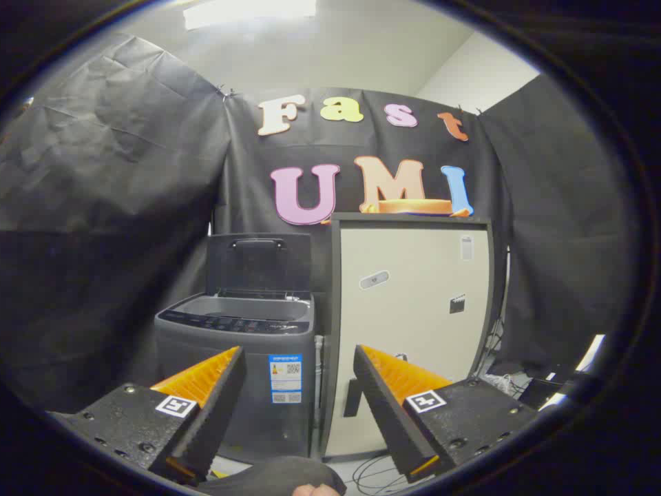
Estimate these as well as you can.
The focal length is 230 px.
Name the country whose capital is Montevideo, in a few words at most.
Uruguay
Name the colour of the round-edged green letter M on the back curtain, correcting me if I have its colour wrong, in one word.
Orange
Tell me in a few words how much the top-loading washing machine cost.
Can't tell from the photo
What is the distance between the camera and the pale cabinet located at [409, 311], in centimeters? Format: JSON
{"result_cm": 40.1}
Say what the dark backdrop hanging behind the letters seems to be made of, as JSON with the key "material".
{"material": "fabric or plastic sheeting"}
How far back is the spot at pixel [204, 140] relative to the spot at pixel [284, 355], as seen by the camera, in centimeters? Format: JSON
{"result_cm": 37.1}
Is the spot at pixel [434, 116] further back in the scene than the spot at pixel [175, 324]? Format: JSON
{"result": true}
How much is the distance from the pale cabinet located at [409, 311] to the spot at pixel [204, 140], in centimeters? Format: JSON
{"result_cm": 101.5}
